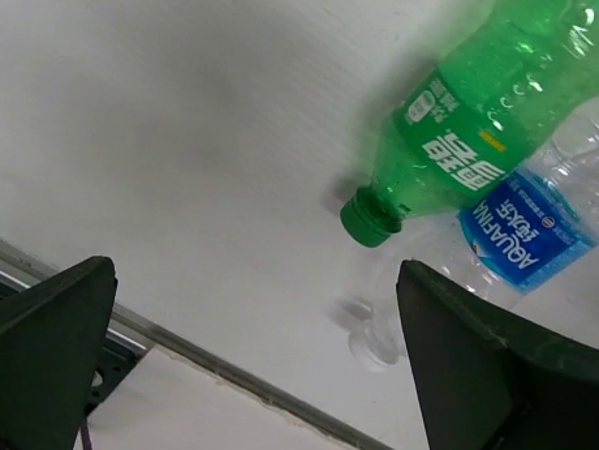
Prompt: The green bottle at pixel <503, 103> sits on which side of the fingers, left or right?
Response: Right.

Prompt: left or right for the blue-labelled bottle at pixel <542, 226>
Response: Right.

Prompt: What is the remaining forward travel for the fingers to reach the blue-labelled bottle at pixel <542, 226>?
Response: 0.065 m.

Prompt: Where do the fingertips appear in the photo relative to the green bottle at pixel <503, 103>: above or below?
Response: Below.

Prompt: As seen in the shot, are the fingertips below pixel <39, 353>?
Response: No.

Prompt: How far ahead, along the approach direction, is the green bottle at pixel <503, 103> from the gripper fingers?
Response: 0.087 m.

